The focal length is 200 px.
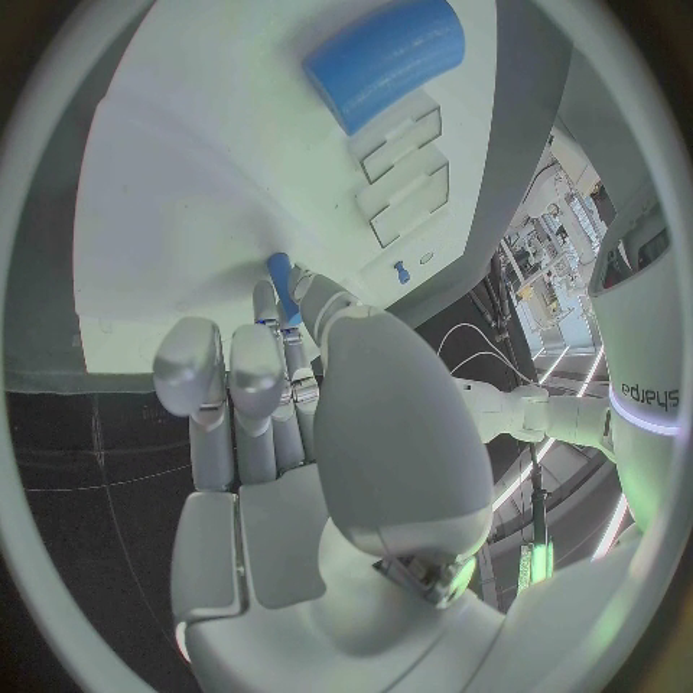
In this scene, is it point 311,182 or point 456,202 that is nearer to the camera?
point 311,182

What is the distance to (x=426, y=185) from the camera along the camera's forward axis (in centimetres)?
11.5

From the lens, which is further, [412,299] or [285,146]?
[412,299]

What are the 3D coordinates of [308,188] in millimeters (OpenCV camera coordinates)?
(-19, -78, 105)

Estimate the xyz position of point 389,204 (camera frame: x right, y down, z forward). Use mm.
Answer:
(34, -78, 119)

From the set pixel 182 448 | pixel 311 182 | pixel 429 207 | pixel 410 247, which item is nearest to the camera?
pixel 311 182

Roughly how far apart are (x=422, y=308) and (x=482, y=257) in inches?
7.56

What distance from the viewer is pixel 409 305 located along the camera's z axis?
0.420m

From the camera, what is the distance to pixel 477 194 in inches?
6.56

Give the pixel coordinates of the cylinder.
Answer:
[384, 61]

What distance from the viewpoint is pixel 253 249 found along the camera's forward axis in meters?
0.124

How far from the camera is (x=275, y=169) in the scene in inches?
3.40

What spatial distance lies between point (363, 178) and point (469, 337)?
0.732 m

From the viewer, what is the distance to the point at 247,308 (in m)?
0.175

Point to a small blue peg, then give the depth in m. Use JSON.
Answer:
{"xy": [282, 286], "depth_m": 0.127}

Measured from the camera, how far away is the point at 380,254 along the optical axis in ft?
0.647

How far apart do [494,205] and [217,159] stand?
0.326 metres

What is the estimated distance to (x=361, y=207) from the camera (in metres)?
0.125
